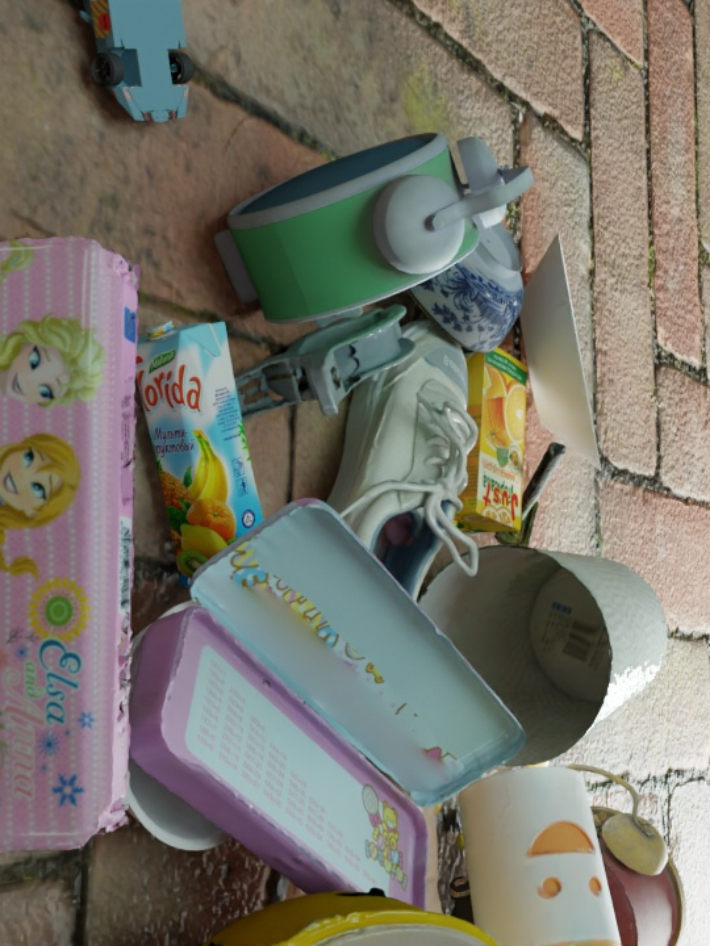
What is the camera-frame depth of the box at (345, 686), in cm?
56.3
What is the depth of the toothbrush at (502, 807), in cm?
82.7
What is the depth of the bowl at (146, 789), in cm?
55.0
